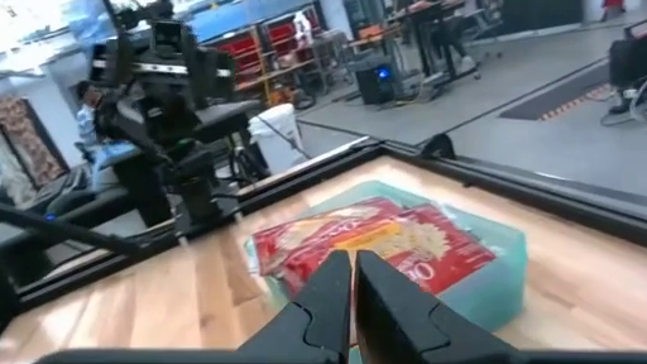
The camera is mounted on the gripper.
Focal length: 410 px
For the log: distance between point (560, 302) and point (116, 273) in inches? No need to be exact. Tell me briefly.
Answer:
Roughly 27 inches.
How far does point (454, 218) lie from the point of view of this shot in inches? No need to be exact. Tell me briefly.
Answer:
Depth: 15 inches.
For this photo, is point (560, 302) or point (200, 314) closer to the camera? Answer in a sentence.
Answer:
Point (560, 302) is closest.
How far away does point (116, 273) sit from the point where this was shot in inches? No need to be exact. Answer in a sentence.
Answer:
That's 28 inches.
